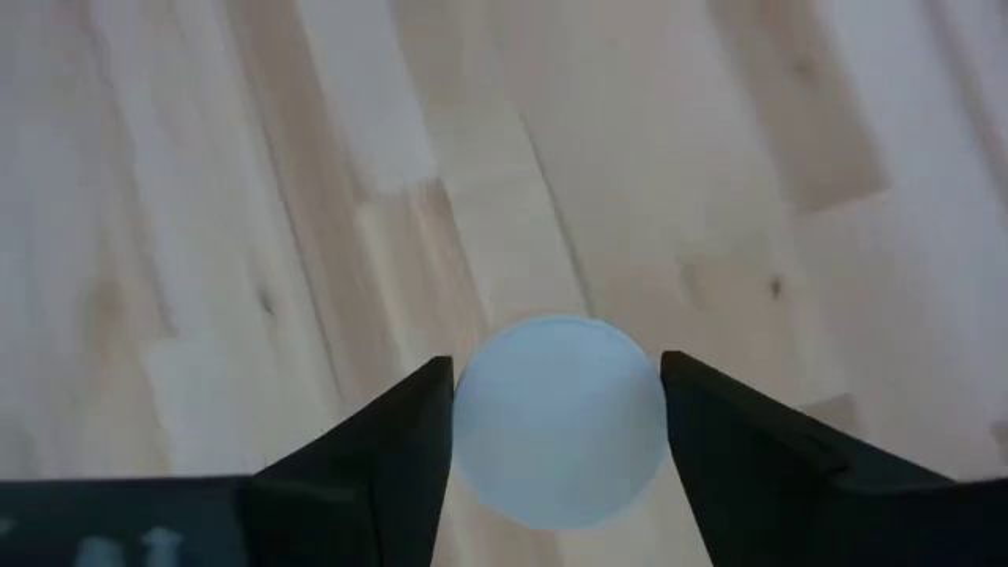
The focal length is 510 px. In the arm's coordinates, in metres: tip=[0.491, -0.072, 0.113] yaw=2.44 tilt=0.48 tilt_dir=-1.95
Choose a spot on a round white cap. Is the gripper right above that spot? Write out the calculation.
Round white cap: at (555, 421)
Going straight down, the gripper lands at: (555, 377)
Gap right in the picture ≈ 0.000 m
Gap up in the picture ≈ -0.008 m
Picture right, in the arm's axes = (cos(yaw), sin(yaw)) = (cos(2.44), sin(2.44)) = (-0.764, 0.645)
Picture up, in the arm's axes = (-sin(yaw), cos(yaw)) = (-0.645, -0.764)
Move = gap right × picture right + gap up × picture up = 0.000 × (-0.764, 0.645) + (-0.008) × (-0.645, -0.764) = (0.005, 0.006) m
Target = tip + move = (0.491, -0.072) + (0.005, 0.006) = (0.496, -0.066) m
Length of the move = √(0.005² + 0.006²) = 0.008 m
Lined up (within 0.02 m)? 0.008 < 0.02, so yes
